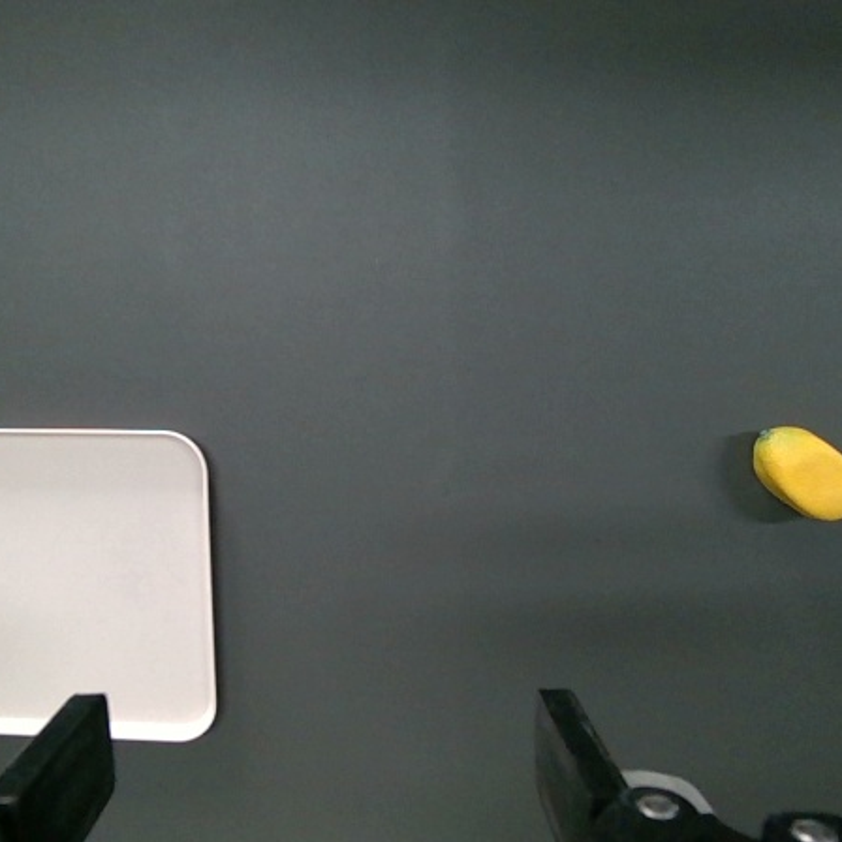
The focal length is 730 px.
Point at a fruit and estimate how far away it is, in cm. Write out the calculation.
Location: (809, 472)
Opposite edges: (782, 501), (830, 445)
Apparent span = √((830 - 782)² + (501 - 445)²) = 74 px
Physical span ≈ 5.0 cm
Depth = focal length · physical span / apparent span = 730 · 5.0 / 74 = 49.3 cm
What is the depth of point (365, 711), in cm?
60.7
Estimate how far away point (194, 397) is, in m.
0.58
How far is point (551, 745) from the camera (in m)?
0.13
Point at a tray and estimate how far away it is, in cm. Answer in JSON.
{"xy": [29, 581], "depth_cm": 61.0}
